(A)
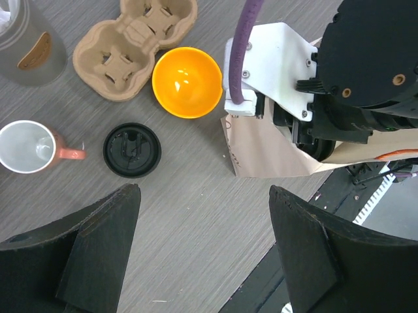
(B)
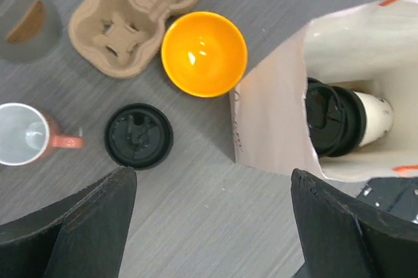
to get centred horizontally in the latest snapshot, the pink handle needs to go right.
